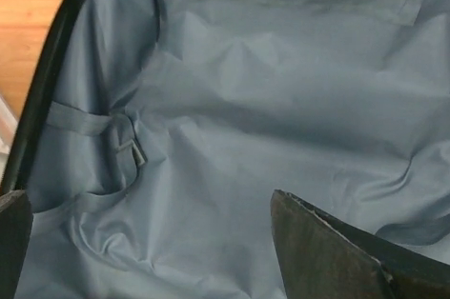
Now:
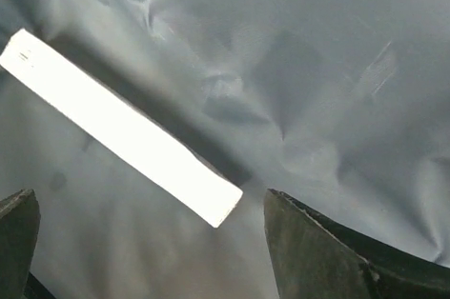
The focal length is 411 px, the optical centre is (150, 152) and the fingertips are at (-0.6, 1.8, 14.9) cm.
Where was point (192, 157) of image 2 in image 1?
out of view
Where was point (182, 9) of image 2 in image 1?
[167, 253]
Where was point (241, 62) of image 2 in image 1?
[208, 266]
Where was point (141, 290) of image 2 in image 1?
out of view
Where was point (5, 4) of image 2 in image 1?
[71, 293]
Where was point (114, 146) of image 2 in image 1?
out of view
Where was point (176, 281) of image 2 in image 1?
out of view
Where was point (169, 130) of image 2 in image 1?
out of view
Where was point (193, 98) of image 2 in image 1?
out of view
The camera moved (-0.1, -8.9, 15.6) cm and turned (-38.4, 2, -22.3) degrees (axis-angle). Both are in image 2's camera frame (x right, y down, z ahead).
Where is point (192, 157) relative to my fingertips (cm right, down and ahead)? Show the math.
In image 1: out of view, so can't triangulate
Depth by eye ≈ 23.2 cm
Right of the camera = (x − centre x) × depth / focal length = (192 − 150) × 23.2 / 411 = 2.4 cm
Down from the camera = (y − centre y) × depth / focal length = (157 − 152) × 23.2 / 411 = 0.3 cm
From the fingertips = (right, down, depth) − fingertips = (2.4, 0.3, 23.2) − (-0.6, 1.8, 14.9) = (3.0, -1.5, 8.3) cm
Between the fingers? no
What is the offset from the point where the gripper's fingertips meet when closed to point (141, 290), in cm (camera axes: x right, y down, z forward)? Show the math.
In image 1: out of view, so can't triangulate
Depth by eye ≈ 22.5 cm
Right of the camera = (x − centre x) × depth / focal length = (141 − 150) × 22.5 / 411 = -0.5 cm
Down from the camera = (y − centre y) × depth / focal length = (290 − 152) × 22.5 / 411 = 7.6 cm
From the fingertips = (right, down, depth) − fingertips = (-0.5, 7.6, 22.5) − (-0.6, 1.8, 14.9) = (0.1, 5.8, 7.6) cm
Between the fingers? no
